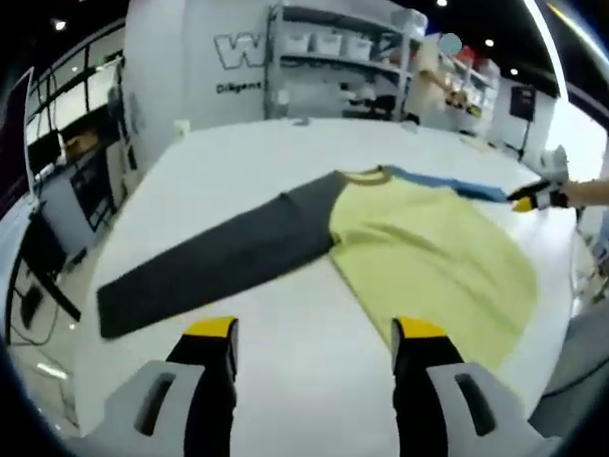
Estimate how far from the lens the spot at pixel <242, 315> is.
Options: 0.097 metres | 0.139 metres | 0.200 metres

0.200 metres

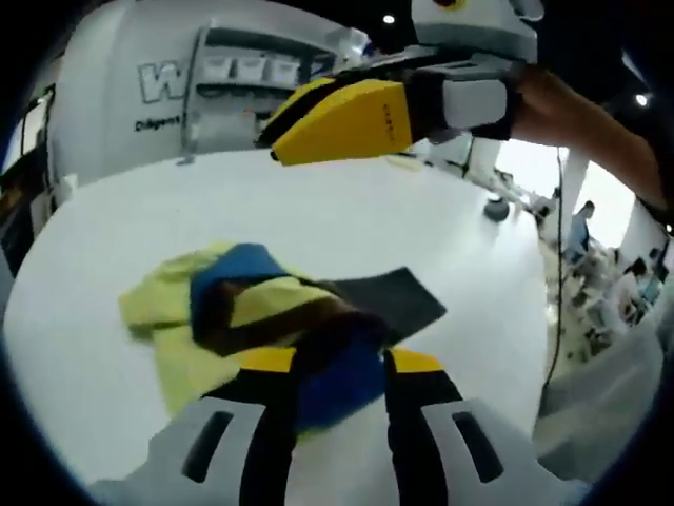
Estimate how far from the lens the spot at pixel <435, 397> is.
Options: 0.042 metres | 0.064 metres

0.064 metres

